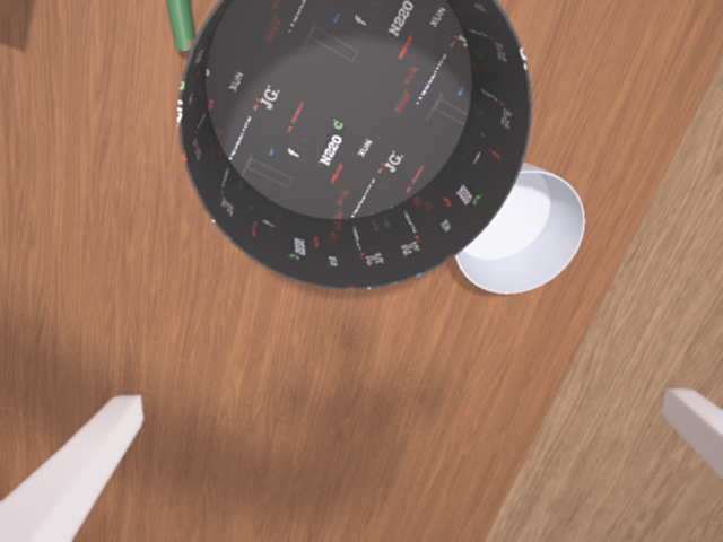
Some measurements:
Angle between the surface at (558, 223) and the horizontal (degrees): 82 degrees
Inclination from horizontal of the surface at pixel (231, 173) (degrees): 89 degrees
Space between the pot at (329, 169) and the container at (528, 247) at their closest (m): 0.014 metres
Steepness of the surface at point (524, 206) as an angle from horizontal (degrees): 0 degrees
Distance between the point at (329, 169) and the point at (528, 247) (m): 0.230 metres
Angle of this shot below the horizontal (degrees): 61 degrees
